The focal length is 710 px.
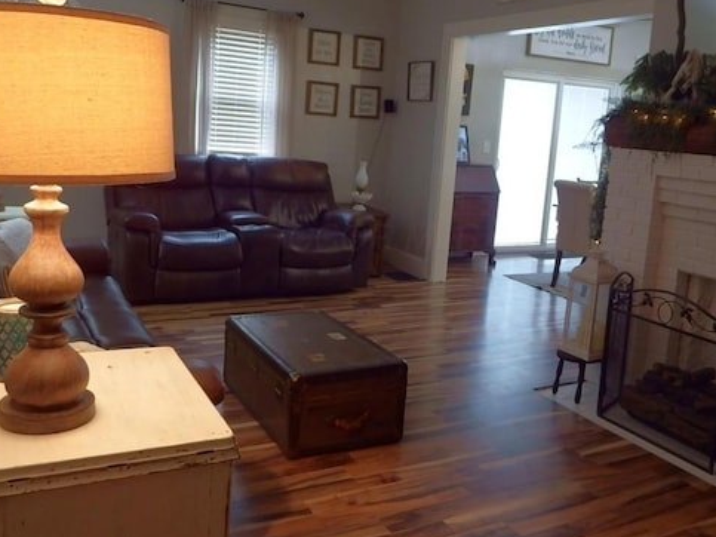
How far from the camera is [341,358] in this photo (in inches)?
114

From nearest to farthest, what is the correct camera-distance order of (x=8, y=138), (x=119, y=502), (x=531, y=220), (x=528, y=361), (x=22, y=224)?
(x=8, y=138)
(x=119, y=502)
(x=22, y=224)
(x=528, y=361)
(x=531, y=220)

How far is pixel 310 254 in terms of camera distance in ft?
17.0

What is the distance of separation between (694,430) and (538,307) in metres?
2.34

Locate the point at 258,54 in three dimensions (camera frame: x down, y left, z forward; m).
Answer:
(-1.76, 0.81, 5.80)

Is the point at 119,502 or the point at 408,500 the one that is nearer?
the point at 119,502

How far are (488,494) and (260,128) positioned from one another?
410 cm

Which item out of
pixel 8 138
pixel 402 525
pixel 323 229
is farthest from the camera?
pixel 323 229

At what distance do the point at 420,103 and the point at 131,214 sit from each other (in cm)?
265

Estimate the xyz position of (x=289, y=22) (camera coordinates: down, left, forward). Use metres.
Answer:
(-2.01, 0.56, 5.78)

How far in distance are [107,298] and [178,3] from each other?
315cm

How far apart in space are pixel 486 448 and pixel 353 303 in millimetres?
2324

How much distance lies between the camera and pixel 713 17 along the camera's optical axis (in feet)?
11.0

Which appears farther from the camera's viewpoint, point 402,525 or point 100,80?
point 402,525

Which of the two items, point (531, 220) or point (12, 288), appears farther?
point (531, 220)

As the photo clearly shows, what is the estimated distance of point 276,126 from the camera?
595 cm

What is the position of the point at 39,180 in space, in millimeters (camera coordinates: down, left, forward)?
(-140, 502, 1136)

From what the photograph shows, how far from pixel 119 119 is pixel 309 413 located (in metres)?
1.76

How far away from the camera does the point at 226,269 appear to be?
492 centimetres

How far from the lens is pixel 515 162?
24.8 ft

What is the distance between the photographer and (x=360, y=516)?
2405 millimetres

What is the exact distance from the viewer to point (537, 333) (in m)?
4.62

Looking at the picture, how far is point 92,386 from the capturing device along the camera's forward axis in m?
1.61
